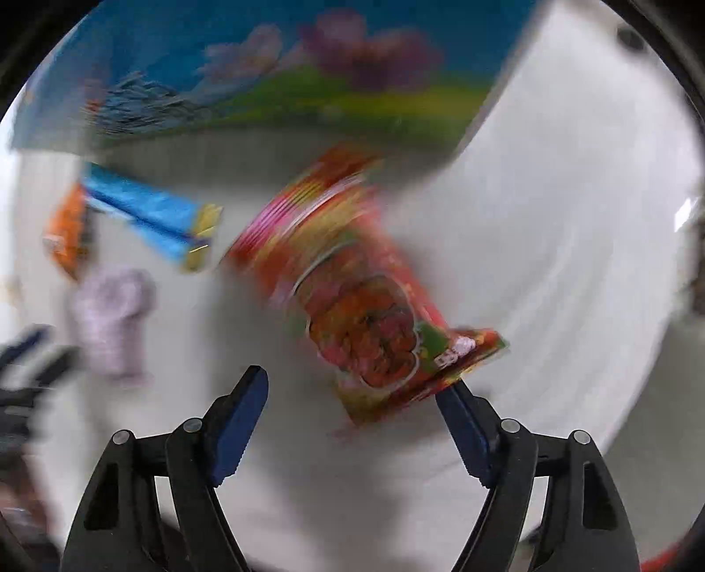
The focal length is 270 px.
| measured depth of the point at x=518, y=101 | 9 cm |
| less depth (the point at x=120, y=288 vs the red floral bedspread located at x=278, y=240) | not found |
| red snack bag pixel | x=366, y=304 |
